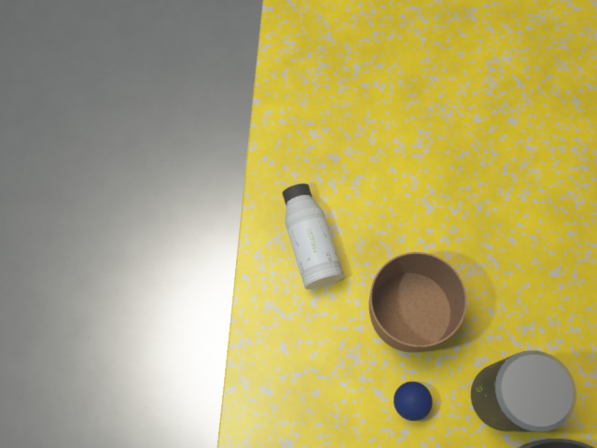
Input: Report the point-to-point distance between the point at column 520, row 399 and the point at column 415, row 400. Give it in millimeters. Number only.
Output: 114
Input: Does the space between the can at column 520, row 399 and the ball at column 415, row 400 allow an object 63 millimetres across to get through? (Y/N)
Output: N.
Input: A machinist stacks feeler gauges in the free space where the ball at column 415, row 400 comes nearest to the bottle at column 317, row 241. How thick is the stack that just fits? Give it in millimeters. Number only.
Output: 122
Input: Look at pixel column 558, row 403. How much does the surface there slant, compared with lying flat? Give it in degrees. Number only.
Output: 0
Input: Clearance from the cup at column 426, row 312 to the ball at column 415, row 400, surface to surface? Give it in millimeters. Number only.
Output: 28
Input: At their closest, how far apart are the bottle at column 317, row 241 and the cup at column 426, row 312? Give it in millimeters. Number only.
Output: 32
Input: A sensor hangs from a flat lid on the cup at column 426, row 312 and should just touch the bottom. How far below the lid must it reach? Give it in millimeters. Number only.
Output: 71
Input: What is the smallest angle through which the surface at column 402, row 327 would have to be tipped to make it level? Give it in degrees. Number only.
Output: 0
